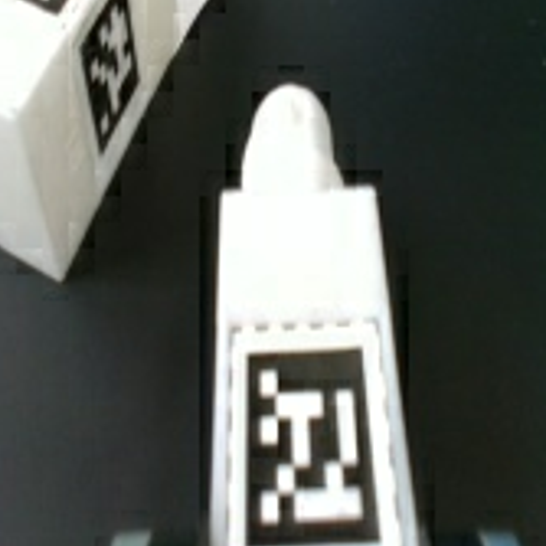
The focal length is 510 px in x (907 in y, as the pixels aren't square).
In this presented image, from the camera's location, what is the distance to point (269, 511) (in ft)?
0.223

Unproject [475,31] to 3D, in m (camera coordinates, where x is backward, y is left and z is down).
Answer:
(-0.172, -0.067, -0.045)

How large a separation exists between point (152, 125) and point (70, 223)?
32 mm

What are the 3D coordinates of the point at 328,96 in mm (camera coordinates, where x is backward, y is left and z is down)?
(-158, -17, -30)

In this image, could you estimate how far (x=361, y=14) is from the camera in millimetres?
174

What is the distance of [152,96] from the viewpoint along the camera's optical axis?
15.6 cm

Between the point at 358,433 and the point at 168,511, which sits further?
the point at 168,511

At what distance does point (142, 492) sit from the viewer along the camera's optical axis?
4.29 inches

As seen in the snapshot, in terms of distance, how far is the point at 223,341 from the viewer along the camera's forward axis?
8.0cm

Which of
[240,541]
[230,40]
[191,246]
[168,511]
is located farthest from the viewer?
[230,40]

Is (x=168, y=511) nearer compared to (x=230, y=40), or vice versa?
(x=168, y=511)

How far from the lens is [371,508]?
0.221 ft

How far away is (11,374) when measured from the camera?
0.391 feet

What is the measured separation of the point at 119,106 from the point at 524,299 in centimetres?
11.0

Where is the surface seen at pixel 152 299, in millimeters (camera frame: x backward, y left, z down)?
(-128, 30, 4)

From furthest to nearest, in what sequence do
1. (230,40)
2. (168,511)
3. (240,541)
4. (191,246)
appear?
(230,40) > (191,246) > (168,511) > (240,541)

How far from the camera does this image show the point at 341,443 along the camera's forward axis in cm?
7.1

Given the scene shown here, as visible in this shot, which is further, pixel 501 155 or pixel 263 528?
pixel 501 155

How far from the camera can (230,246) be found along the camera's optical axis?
0.286ft

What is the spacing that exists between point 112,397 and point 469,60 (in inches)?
4.84

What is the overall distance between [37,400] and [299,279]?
0.068 m

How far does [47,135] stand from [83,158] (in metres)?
0.014

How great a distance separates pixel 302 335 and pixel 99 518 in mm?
54
